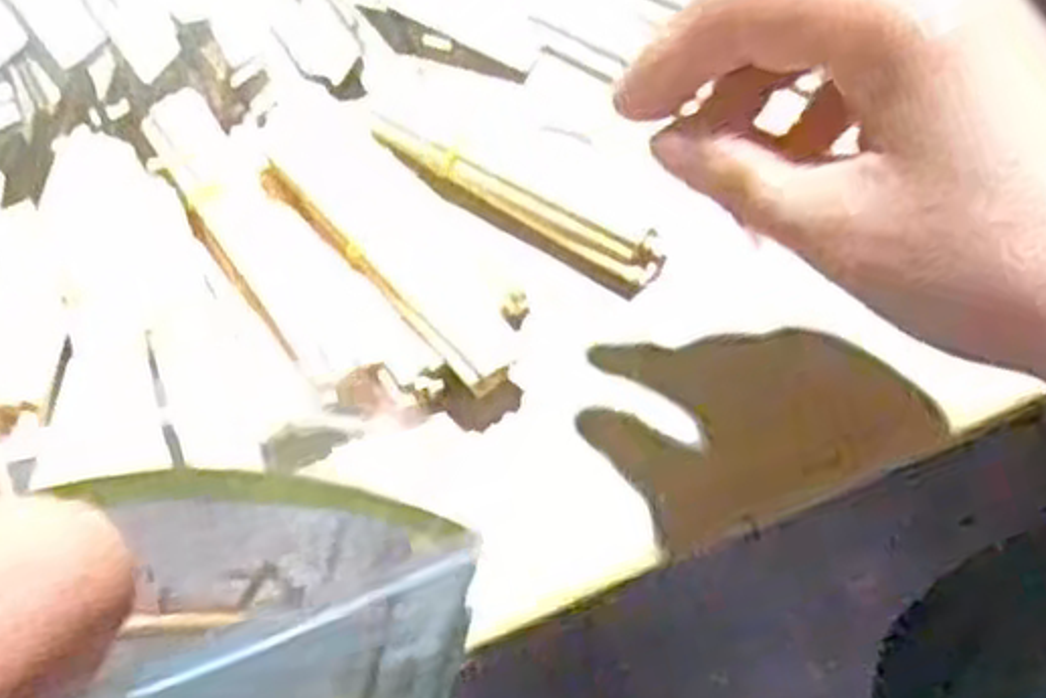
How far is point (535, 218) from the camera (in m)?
0.43
